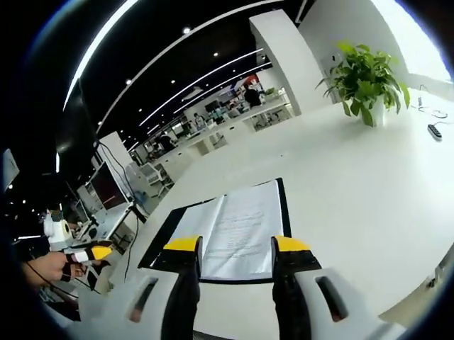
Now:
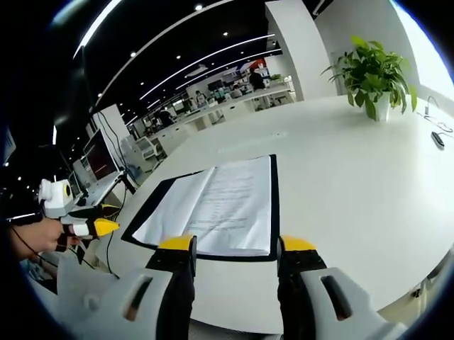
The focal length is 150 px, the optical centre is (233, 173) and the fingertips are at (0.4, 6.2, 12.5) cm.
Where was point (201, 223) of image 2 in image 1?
[219, 252]
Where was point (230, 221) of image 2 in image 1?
[246, 248]
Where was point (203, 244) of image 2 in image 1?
[223, 271]
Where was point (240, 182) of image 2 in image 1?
[251, 209]
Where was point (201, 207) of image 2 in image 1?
[217, 237]
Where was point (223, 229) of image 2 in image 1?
[241, 256]
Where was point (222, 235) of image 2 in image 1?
[241, 262]
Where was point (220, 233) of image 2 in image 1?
[238, 260]
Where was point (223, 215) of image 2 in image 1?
[239, 243]
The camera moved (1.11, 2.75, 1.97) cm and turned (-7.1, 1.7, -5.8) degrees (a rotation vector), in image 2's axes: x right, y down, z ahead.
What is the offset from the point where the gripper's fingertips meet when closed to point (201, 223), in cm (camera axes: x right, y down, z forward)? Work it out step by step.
In image 1: (219, 252)
Lens distortion: small
Corrected for the turn = (219, 252) rotated by (7.1, -1.7, 5.8) degrees = (209, 228)
Disparity in x = 209 - 201 = 8 px, too small to triangulate
Estimated depth ≈ 29.6 cm
Right of the camera ≈ -6.6 cm
Down from the camera ≈ 10.5 cm
From the fingertips = (right, down, depth) - fingertips = (-6.6, 10.5, 29.6) - (0.4, 6.2, 12.5) = (-7.0, 4.3, 17.1) cm
Is that point where the fingertips would close? no
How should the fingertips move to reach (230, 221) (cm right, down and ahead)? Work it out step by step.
In image 1: (246, 248)
Lens distortion: small
Corrected for the turn = (246, 248) rotated by (7.1, -1.7, 5.8) degrees = (235, 227)
Disparity in y = 227 - 221 = 6 px, too small to triangulate
Estimated depth ≈ 27.4 cm
Right of the camera ≈ -0.6 cm
Down from the camera ≈ 9.1 cm
From the fingertips = (right, down, depth) - fingertips = (-0.6, 9.1, 27.4) - (0.4, 6.2, 12.5) = (-1.0, 2.9, 14.9) cm
Is that point where the fingertips would close? no
